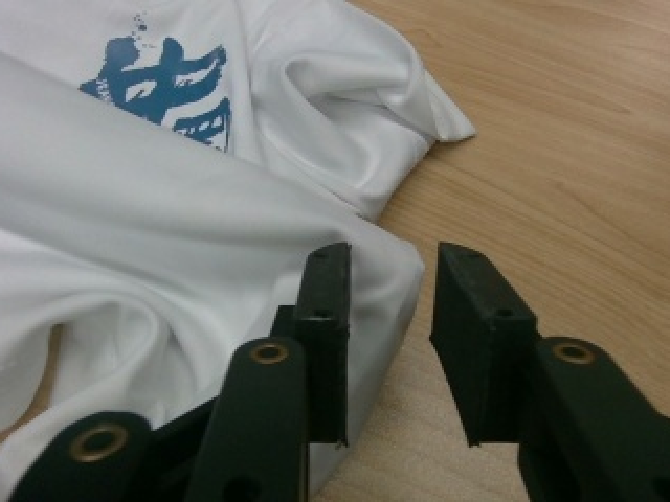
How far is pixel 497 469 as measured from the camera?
132 millimetres

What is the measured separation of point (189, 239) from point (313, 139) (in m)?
0.062

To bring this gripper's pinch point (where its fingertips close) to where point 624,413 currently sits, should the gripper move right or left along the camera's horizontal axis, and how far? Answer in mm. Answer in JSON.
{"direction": "right", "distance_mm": 24}

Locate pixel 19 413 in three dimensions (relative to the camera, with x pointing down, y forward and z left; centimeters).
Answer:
(3.9, 11.1, 7.5)

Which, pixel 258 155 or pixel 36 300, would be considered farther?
pixel 258 155

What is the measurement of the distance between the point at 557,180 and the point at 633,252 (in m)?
0.039

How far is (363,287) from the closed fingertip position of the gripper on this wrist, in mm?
7

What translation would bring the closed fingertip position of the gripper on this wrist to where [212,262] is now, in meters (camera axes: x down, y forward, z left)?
(-0.003, 0.019, 0.048)

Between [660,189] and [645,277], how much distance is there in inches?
1.73

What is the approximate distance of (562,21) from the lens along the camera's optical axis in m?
0.225

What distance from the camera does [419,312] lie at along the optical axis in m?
0.151

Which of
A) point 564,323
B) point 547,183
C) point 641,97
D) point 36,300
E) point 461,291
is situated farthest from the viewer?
point 641,97

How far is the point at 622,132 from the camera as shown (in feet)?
0.637

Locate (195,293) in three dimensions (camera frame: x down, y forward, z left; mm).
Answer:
(13, 136, 41)

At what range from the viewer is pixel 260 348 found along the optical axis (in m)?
0.072

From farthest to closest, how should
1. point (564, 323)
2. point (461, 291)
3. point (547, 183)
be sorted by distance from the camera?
point (547, 183) > point (564, 323) > point (461, 291)

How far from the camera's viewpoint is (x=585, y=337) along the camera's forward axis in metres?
0.151

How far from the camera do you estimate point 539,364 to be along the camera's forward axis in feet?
0.221

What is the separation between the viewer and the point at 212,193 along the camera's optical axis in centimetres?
12.8

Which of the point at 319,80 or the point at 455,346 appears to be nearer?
the point at 455,346

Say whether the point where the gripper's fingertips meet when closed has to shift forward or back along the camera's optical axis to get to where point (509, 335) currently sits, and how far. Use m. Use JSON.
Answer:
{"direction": "back", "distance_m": 0.040}

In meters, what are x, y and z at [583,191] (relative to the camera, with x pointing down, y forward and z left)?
(-0.024, 0.178, -0.100)

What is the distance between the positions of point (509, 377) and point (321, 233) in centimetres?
6.2

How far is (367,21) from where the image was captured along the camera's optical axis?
0.601 ft

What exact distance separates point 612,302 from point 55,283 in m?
0.180

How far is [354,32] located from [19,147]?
12.4 centimetres

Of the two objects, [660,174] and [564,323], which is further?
[660,174]
